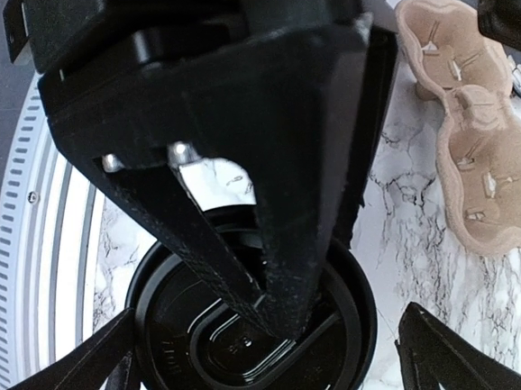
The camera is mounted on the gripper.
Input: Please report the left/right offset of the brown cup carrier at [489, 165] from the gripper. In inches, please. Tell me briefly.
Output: Maybe 7.3 inches to the right.
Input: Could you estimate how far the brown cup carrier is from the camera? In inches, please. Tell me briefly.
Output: Roughly 8.6 inches from the viewpoint.
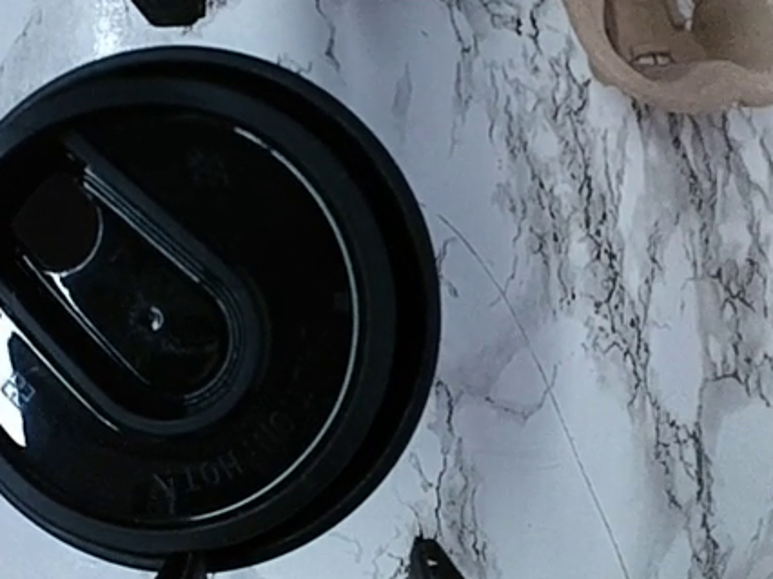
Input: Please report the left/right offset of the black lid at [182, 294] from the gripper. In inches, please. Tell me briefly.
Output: Maybe 0.7 inches to the left.
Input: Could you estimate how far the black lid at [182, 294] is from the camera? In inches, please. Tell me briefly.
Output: Roughly 3.6 inches from the viewpoint.
